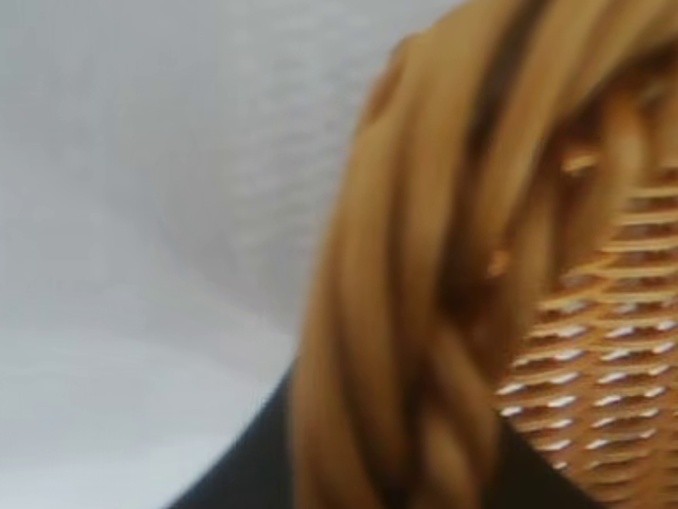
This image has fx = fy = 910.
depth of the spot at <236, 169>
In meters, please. 0.202 m, roughly.
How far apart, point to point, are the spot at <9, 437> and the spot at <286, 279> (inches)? Estimated: 2.8 in.
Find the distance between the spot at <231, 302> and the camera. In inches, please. The camera is 8.5 in from the spot at <231, 302>.
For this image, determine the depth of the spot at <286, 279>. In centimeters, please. About 21.7 cm.
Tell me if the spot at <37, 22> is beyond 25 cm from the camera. Nope.
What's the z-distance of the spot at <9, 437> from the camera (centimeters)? About 21.5 cm.
